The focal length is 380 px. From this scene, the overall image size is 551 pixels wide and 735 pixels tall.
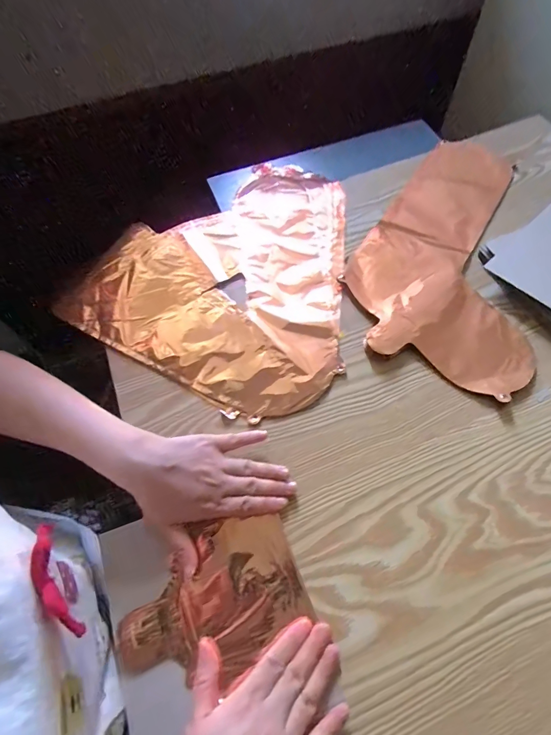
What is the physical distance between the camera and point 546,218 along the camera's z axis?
0.51 meters

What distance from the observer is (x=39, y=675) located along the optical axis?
206mm

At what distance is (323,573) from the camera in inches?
13.43

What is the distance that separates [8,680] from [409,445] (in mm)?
352

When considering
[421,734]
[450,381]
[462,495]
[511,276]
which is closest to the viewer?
[421,734]

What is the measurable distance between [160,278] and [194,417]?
0.20m

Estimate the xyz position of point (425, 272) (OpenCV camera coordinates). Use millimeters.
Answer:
(196, -125, 491)

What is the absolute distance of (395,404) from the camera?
1.363ft

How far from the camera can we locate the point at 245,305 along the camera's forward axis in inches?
18.72

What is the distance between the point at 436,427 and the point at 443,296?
172 mm

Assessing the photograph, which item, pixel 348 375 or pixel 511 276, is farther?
pixel 511 276

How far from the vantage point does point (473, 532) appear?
355 millimetres

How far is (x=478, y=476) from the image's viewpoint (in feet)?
1.24

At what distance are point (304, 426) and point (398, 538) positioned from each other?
13.9cm

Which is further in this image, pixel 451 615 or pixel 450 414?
pixel 450 414

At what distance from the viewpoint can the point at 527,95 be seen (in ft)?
2.90

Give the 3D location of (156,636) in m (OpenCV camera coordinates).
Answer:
(-0.101, 0.228, 0.319)

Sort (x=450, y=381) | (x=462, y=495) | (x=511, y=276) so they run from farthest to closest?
(x=511, y=276) > (x=450, y=381) > (x=462, y=495)

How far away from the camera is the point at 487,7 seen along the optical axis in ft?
2.58

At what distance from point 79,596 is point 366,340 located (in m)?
0.36

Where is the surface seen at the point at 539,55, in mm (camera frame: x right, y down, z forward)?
(587, -693, 835)

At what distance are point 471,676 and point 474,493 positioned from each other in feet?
0.49

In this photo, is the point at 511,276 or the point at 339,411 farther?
the point at 511,276
